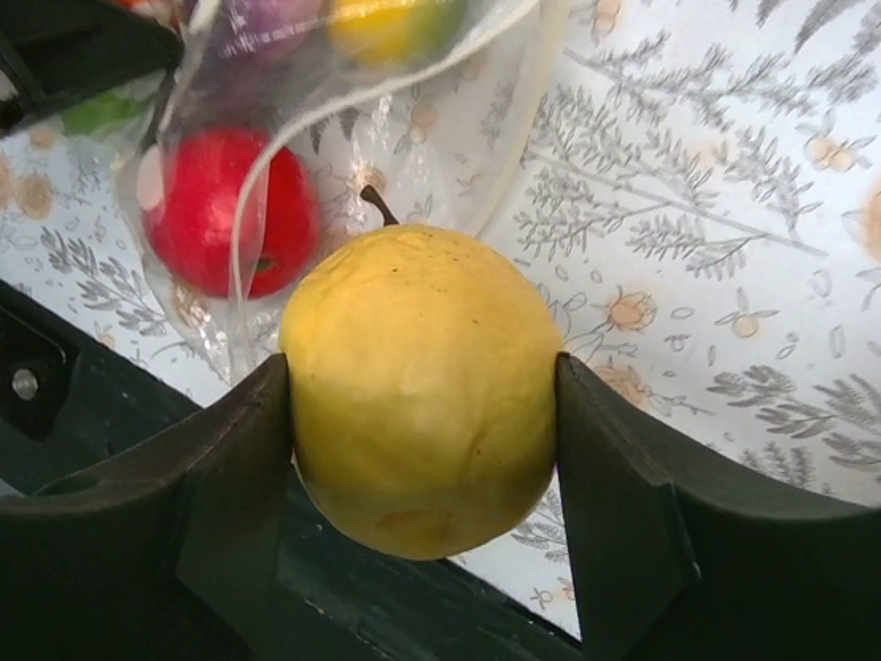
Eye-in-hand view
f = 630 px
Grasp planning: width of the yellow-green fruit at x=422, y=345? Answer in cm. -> I'd estimate 5.4 centimeters.
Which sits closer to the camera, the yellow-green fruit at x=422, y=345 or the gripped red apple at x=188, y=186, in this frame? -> The yellow-green fruit is closest.
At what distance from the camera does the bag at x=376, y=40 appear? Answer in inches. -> That's 9.4 inches.
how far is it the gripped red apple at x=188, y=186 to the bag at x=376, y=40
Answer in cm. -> About 9.7 centimeters, straight-line.
